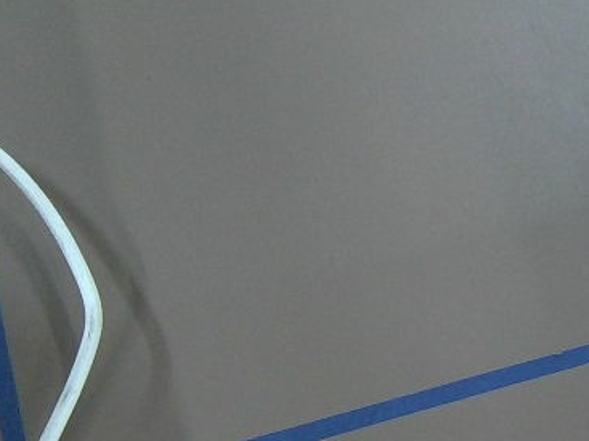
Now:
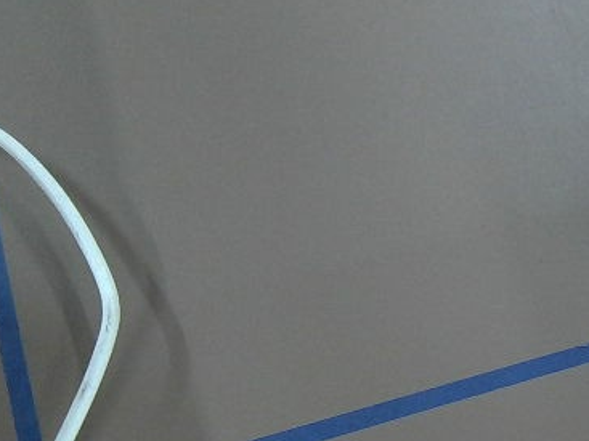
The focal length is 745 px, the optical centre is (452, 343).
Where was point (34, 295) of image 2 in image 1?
[20, 301]
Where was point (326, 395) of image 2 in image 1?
[304, 400]
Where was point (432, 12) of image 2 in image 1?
[414, 25]
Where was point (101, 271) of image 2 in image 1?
[85, 280]
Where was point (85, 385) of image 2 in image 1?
[68, 389]
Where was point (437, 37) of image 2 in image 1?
[418, 51]
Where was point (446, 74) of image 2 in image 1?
[427, 87]
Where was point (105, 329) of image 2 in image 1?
[87, 335]
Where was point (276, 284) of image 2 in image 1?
[257, 292]
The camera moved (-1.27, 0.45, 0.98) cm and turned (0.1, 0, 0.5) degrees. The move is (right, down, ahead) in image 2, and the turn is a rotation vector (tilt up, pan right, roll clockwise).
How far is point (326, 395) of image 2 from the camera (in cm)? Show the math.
Same point in image 1: (304, 400)
Lens distortion: small
Corrected for the turn = (304, 400) rotated by (-0.1, 0, -0.5) degrees = (304, 403)
Disparity in x = 304 - 326 = -22 px
Pixels from centre = 304 - 452 = -148 px
Depth = (focal length * move right - pixels from centre * move ahead) / disparity = (745 * (-1.27) - (-148) * 0.98) / (-22) = (-946.15 - (-145.04)) / (-22) = -801.11 / (-22) = 36.4 cm
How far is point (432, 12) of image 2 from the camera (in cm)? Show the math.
Same point in image 1: (414, 25)
Lens distortion: small
Corrected for the turn = (414, 25) rotated by (-0.1, 0, -0.5) degrees = (411, 27)
Disparity in x = 411 - 432 = -21 px
Pixels from centre = 411 - 452 = -41 px
Depth = (focal length * move right - pixels from centre * move ahead) / disparity = (745 * (-1.27) - (-41) * 0.98) / (-21) = (-946.15 - (-40.18)) / (-21) = -905.97 / (-21) = 43.1 cm
